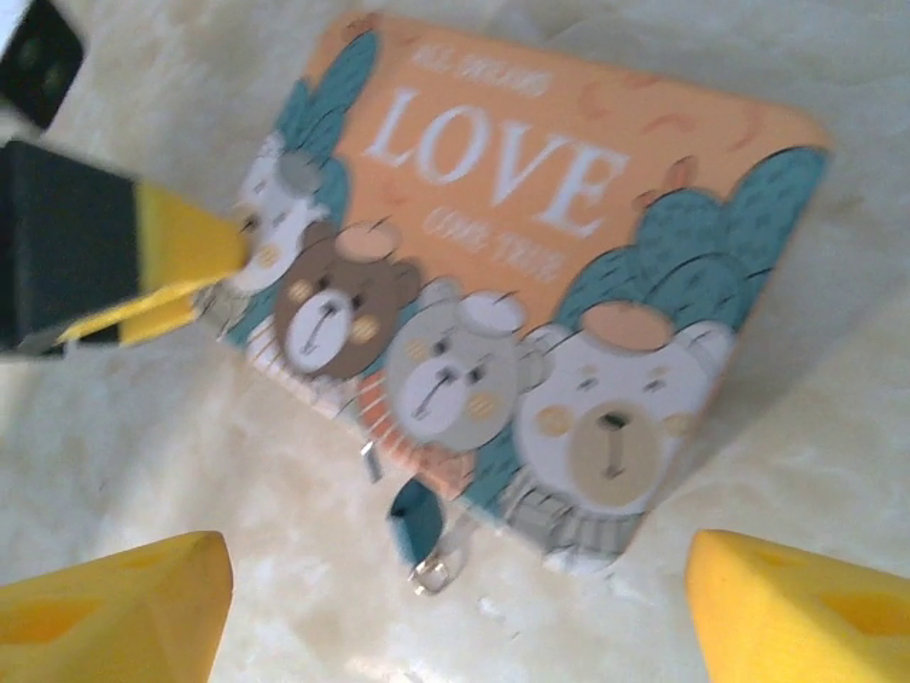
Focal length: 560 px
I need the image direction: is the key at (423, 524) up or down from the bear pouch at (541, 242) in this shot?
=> down
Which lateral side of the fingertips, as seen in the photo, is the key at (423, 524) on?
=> left
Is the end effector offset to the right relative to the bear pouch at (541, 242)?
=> no
